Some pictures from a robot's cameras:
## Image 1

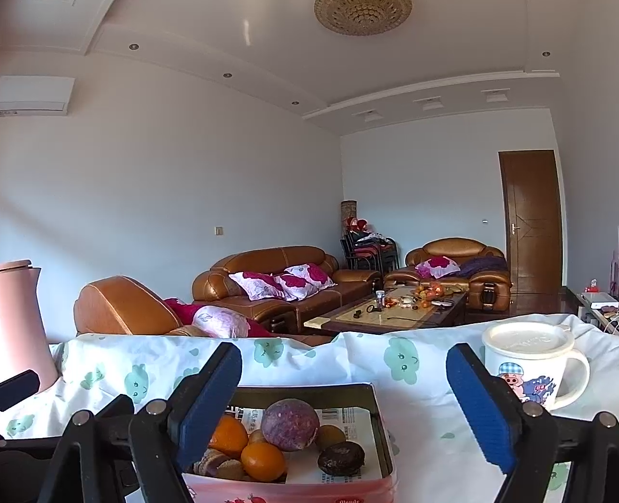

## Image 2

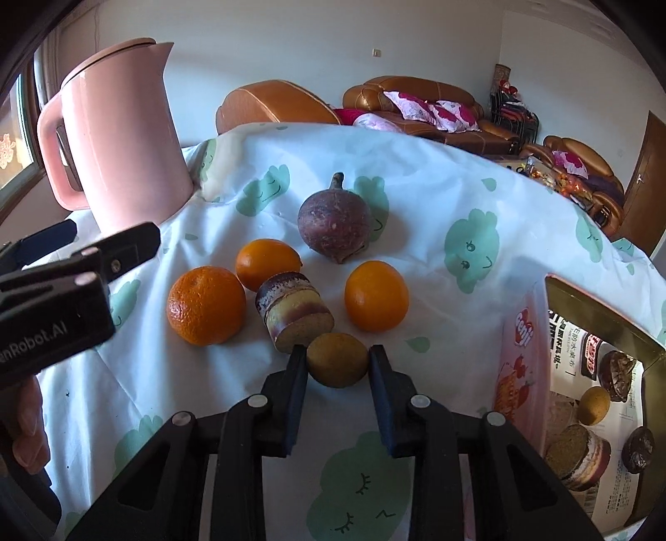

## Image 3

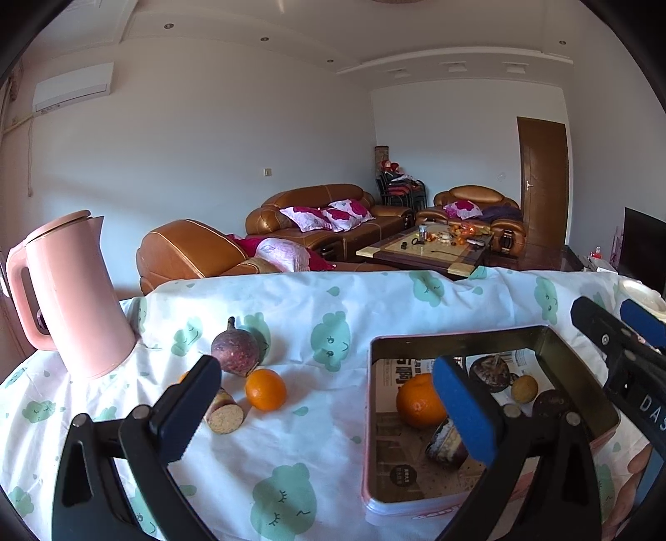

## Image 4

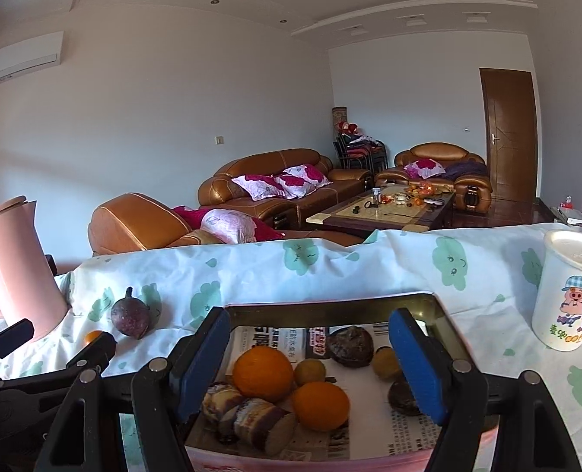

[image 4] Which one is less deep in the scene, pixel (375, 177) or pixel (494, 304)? pixel (494, 304)
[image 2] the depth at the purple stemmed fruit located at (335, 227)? 0.16 metres
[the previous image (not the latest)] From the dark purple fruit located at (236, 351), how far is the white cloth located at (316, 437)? 0.11 metres
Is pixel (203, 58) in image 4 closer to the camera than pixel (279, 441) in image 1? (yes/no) no
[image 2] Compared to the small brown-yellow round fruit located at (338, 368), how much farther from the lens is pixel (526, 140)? 2.32 metres
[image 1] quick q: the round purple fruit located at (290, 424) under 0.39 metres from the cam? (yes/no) yes
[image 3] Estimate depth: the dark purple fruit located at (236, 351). 0.23 metres
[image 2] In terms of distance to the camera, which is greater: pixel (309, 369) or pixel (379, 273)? pixel (379, 273)
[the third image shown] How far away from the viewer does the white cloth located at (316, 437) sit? 0.17 metres
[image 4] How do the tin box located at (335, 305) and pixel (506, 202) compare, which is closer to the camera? the tin box located at (335, 305)
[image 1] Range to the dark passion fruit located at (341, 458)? 0.19 metres
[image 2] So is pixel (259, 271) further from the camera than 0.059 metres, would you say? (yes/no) yes
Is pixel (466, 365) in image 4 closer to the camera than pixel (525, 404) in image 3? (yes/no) yes
